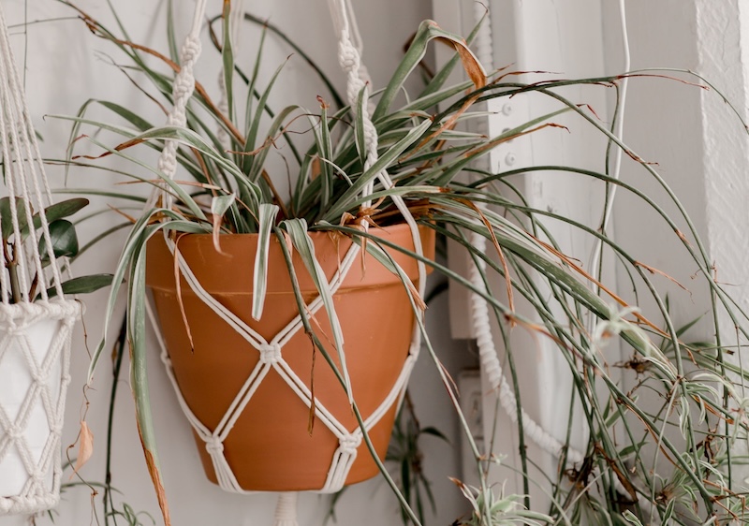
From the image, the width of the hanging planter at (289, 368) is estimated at 22.6 cm.
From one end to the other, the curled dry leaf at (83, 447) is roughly 3.8 cm.
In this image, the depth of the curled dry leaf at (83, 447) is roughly 67.8 cm.
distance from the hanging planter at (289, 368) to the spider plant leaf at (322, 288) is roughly 10.3 cm
